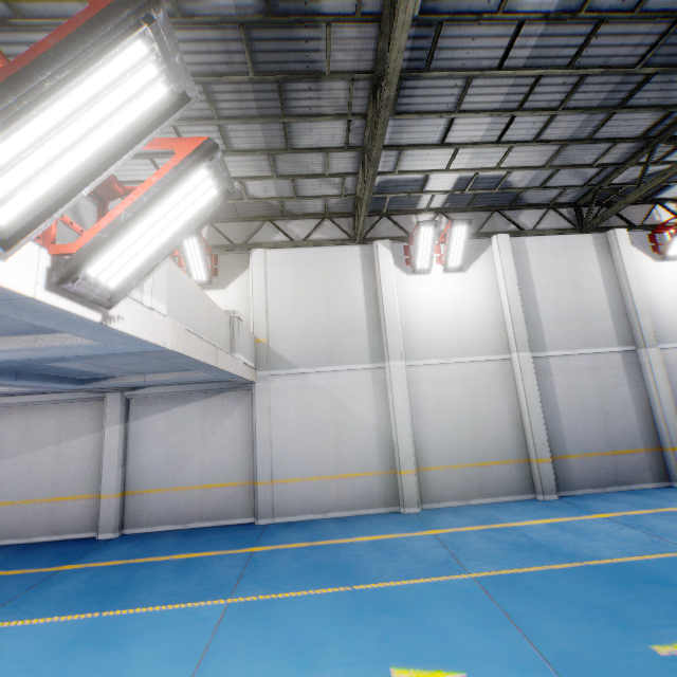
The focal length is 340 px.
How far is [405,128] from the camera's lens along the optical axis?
312 inches

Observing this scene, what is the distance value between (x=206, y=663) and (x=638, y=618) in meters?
5.45

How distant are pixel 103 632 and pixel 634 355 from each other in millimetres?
14280

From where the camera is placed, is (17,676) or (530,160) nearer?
(17,676)

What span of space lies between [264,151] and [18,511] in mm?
11495

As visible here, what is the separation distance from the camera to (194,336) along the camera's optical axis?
521 cm

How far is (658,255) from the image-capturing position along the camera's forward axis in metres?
11.3

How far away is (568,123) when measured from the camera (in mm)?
8125

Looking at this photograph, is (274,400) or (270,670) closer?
(270,670)

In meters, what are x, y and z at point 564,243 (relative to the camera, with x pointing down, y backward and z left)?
(-3.14, -11.21, -7.48)

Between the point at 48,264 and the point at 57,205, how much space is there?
625mm

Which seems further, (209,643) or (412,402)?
(412,402)

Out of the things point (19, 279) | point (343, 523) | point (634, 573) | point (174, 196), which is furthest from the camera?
point (343, 523)

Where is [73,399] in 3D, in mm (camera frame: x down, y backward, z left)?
(1725, -9602, 7516)

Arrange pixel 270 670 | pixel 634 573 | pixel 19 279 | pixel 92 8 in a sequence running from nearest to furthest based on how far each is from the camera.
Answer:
pixel 92 8
pixel 19 279
pixel 270 670
pixel 634 573

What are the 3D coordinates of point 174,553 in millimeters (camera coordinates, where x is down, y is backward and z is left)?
(4804, -7555, 3671)

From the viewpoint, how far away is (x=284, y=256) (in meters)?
10.7

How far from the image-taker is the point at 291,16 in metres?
5.47

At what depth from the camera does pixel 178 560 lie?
7.20 meters

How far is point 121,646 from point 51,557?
201 inches

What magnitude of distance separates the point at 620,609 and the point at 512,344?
270 inches

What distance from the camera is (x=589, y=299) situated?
35.6 feet

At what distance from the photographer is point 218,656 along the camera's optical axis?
13.8 ft
